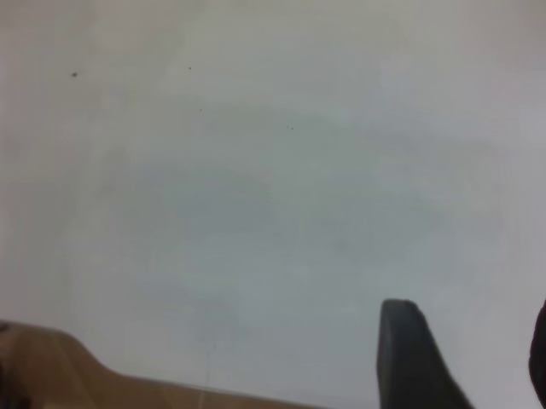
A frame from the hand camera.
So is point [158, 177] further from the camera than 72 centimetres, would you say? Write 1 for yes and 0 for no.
0
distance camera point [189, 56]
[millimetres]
531
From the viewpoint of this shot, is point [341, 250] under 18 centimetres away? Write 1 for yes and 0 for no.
0
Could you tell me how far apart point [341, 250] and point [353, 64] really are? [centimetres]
20.3
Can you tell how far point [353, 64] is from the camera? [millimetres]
532
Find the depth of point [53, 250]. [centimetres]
44.4
